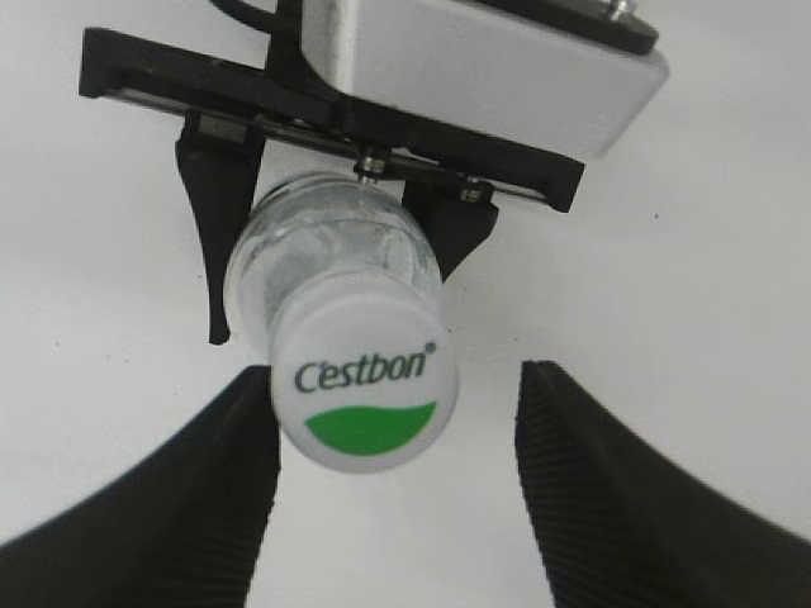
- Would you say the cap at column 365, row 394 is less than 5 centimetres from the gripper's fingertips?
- yes
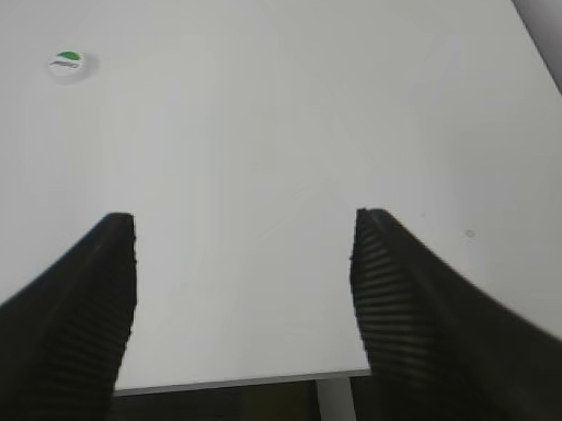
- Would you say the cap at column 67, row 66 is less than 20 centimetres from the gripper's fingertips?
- no
